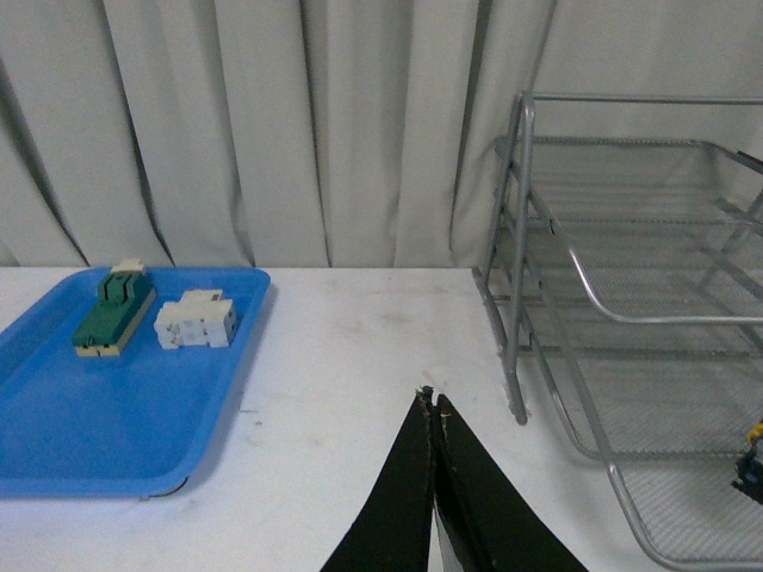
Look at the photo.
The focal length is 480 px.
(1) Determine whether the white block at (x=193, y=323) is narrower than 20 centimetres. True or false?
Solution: True
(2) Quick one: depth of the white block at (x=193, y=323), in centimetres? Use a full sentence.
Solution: As far as I can tell, the white block at (x=193, y=323) is 51.2 centimetres from the camera.
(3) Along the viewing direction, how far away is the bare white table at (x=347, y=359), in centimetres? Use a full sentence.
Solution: The bare white table is at a depth of 52.1 centimetres.
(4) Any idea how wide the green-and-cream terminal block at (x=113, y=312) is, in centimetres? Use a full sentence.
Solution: A grasp on the green-and-cream terminal block at (x=113, y=312) requires a jaw opening of about 5.5 centimetres.
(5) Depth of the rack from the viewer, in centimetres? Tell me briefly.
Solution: From the lens, the rack is about 44.9 centimetres away.
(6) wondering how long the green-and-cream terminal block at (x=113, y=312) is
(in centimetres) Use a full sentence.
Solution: The longest measurement of the green-and-cream terminal block at (x=113, y=312) is around 12.2 centimetres.
